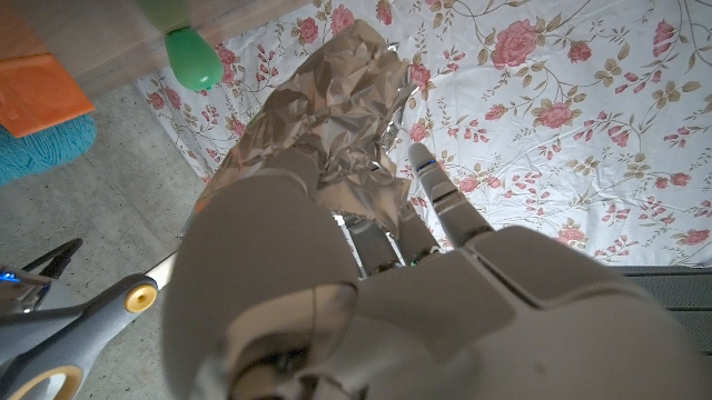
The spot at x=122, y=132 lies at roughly eighty-four centimetres from the camera.
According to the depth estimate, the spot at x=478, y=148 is sixty-six centimetres from the camera.
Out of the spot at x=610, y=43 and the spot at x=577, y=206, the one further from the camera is the spot at x=577, y=206.
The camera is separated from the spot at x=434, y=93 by sixty-two centimetres.
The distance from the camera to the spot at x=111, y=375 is seventy-five centimetres.
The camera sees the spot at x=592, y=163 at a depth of sixty-two centimetres.
